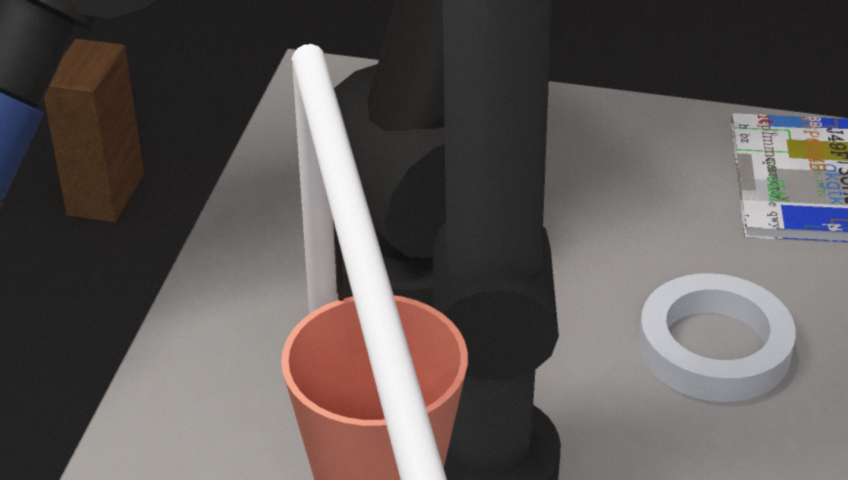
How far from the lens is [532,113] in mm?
832

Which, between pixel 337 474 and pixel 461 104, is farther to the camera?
pixel 461 104

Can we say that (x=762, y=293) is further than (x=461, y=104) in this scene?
Yes

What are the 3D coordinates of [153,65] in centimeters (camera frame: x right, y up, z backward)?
(-54.1, 34.9, -308.2)

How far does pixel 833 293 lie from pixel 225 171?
51.1 cm

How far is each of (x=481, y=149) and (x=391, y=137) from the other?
0.888 feet

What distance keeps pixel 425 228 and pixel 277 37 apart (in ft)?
6.88

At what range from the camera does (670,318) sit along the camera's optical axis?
3.804ft

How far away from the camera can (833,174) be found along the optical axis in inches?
50.80

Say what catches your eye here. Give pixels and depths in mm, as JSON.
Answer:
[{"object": "cup", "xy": [350, 388], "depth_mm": 705}]

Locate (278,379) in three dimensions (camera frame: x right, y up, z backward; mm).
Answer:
(-106, -102, -1123)

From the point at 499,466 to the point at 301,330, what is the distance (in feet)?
1.21

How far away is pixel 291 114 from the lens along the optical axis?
4.517ft

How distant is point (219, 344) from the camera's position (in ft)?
3.78

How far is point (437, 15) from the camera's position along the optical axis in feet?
3.47

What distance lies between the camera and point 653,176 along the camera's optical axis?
51.46 inches

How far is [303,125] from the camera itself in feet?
2.29

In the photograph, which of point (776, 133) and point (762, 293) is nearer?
point (762, 293)
